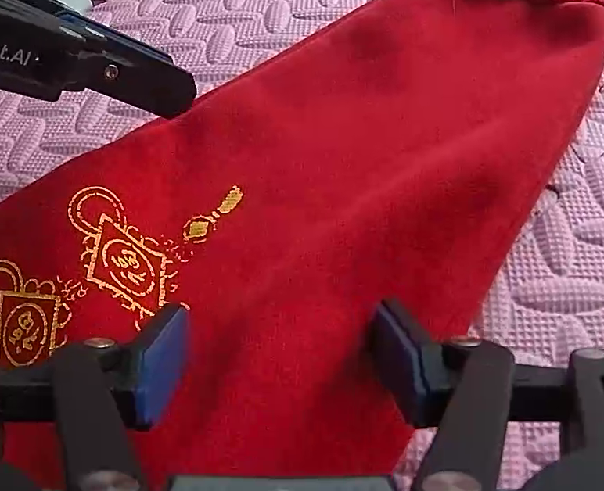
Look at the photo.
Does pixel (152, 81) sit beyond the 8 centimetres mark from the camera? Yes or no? yes
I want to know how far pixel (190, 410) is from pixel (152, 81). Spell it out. eleven centimetres
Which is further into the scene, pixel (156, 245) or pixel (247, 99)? pixel (247, 99)
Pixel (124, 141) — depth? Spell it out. nineteen centimetres
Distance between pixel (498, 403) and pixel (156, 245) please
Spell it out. twelve centimetres
